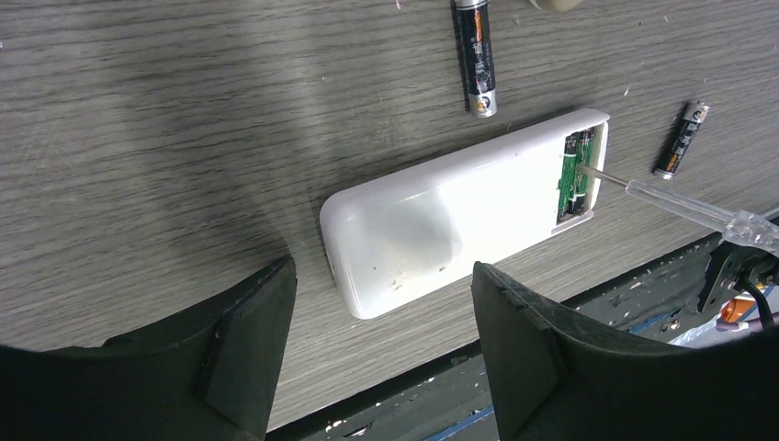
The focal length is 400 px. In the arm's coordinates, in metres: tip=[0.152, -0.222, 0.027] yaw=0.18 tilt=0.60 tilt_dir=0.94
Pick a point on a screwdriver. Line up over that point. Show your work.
Screwdriver: pixel (748, 230)
Going straight down, the gripper lands at: (381, 270)
Gap right in the picture ≈ 0.111 m
Gap up in the picture ≈ 0.020 m
Picture right, in the arm's axes = (cos(yaw), sin(yaw)) = (cos(0.18), sin(0.18)) = (0.984, 0.179)
Picture up, in the arm's axes = (-sin(yaw), cos(yaw)) = (-0.179, 0.984)
Move = gap right * picture right + gap up * picture up = 0.111 * (0.984, 0.179) + 0.020 * (-0.179, 0.984) = (0.106, 0.040) m
New position = tip + move = (0.152, -0.222) + (0.106, 0.040) = (0.258, -0.182) m
Length of the move = sqrt(0.106^2 + 0.040^2) = 0.113 m
Lined up before the move (within 0.02 m)? 0.113 >= 0.02, so no
